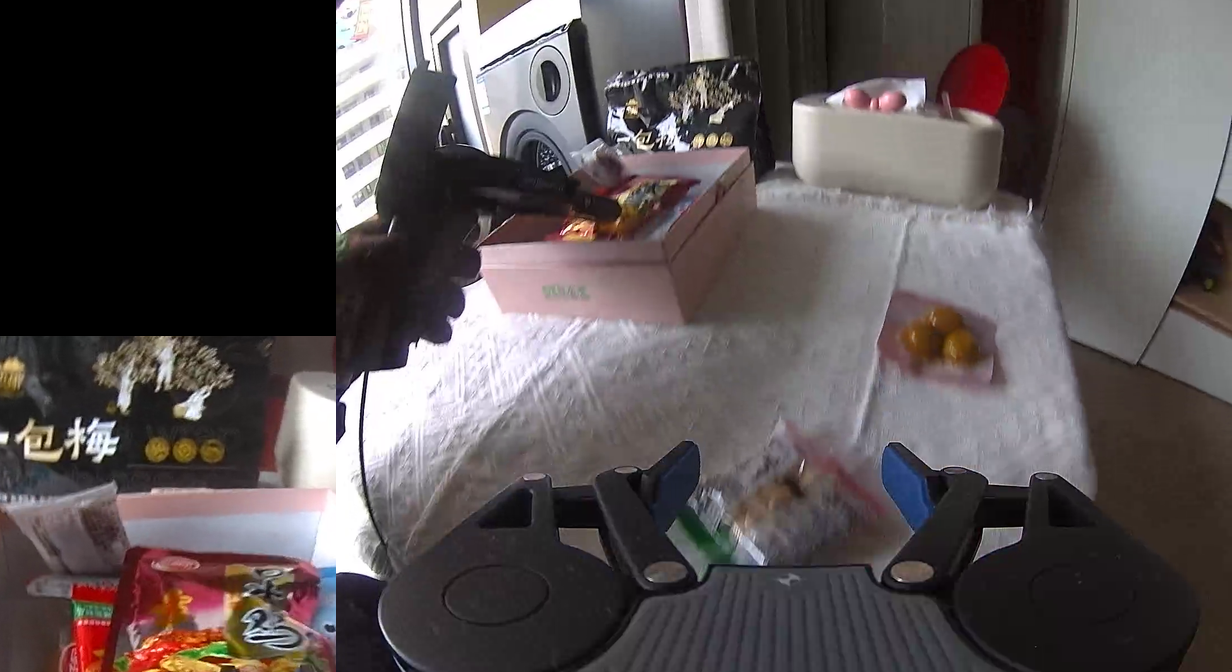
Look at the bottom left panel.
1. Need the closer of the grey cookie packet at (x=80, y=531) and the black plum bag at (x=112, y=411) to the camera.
I'd say the grey cookie packet.
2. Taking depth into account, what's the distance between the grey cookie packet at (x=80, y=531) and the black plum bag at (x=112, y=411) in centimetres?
They're about 15.3 cm apart.
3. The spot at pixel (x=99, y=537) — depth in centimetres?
I'd estimate 21.7 cm.
